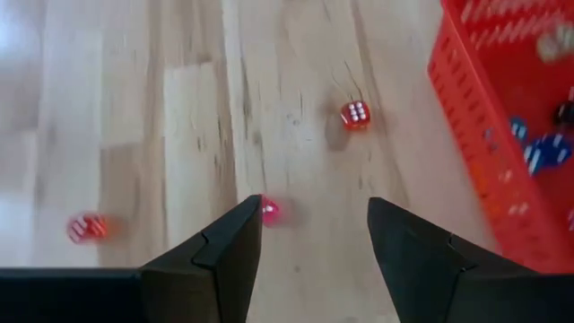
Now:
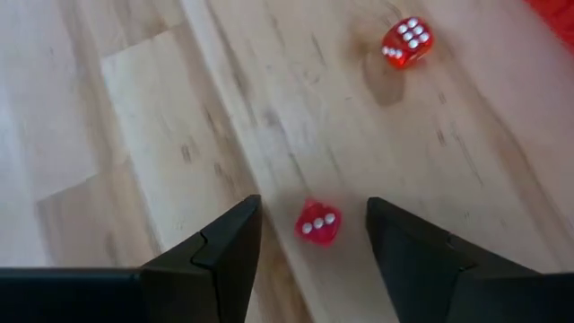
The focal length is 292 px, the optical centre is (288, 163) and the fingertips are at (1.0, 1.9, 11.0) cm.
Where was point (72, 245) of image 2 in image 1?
[114, 185]
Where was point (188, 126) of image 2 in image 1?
[205, 128]
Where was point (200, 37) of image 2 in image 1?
[230, 73]
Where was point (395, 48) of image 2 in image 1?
[345, 117]
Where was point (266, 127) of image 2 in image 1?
[253, 144]
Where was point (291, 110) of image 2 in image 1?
[271, 137]
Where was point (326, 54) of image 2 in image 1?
[306, 107]
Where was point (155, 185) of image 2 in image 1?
[175, 158]
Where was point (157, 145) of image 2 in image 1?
[183, 134]
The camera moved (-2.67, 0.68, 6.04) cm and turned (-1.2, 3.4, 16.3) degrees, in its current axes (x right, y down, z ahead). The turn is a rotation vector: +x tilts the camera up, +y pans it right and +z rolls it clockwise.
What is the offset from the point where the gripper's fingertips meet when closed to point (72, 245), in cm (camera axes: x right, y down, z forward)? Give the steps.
Same point in image 1: (114, 185)
Lens distortion: small
Without the rotation = (114, 185) rotated by (1.2, -3.4, -16.3) degrees = (103, 232)
Shift in x = 103 - 72 = 31 px
Pixels from centre = 103 - 288 = -185 px
Depth = (focal length * move right - pixels from centre * move ahead) / shift = (292 * (-2.67) - (-185) * 6.04) / 31 = (-779.64 - (-1117.4)) / 31 = 337.76 / 31 = 10.9 cm
Right of the camera ~ -8.2 cm
Down from the camera ~ 3.1 cm
From the fingertips = (right, down, depth) - fingertips = (-8.2, 3.1, 10.9) - (1.0, 1.9, 11.0) = (-9.2, 1.2, -0.1) cm
Would closing now pinch that exact spot? no
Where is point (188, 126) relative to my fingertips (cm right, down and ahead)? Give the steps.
Same point in image 1: (205, 128)
Lens distortion: small
Without the rotation = (205, 128) rotated by (1.2, -3.4, -16.3) degrees = (178, 149)
Shift in y = 149 - 126 = 23 px
Pixels from centre = 149 - 163 = -14 px
Depth = (focal length * move down - pixels from centre * move ahead) / shift = (292 * 0.68 - (-14) * 6.04) / 23 = (198.56 - (-84.56)) / 23 = 283.12 / 23 = 12.3 cm
Right of the camera = (x - centre x) * depth / focal length = (188 - 288) * 12.3 / 292 = -4.2 cm
Down from the camera = (y - centre y) * depth / focal length = (126 - 163) * 12.3 / 292 = -1.6 cm
From the fingertips = (right, down, depth) - fingertips = (-4.2, -1.6, 12.3) - (1.0, 1.9, 11.0) = (-5.2, -3.5, 1.3) cm
Would closing now pinch that exact spot? no
